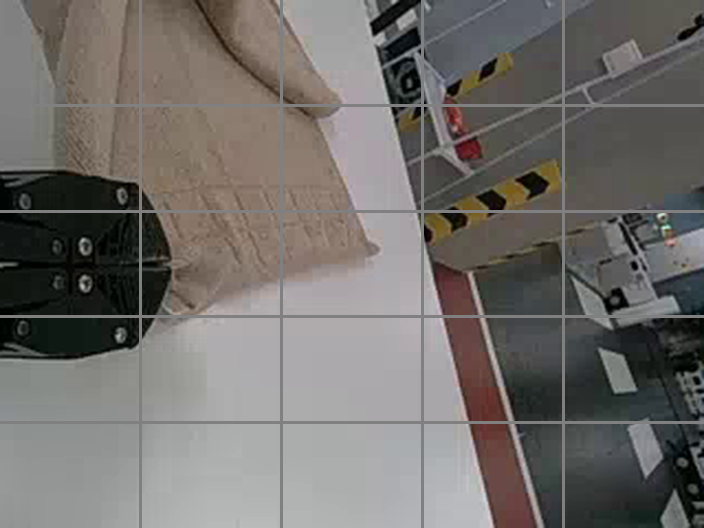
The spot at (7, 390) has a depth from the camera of 7 inches.
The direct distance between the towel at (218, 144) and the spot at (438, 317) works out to 12 inches.
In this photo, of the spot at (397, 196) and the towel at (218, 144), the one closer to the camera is the towel at (218, 144).
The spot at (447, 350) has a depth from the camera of 20 inches.
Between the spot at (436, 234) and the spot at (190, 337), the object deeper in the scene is the spot at (436, 234).
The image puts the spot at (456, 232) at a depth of 93 inches.
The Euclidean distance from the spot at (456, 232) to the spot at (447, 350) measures 76 inches.
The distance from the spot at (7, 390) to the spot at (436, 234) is 89 inches.
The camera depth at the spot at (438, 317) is 20 inches.
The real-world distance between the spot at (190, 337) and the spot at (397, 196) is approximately 13 inches.
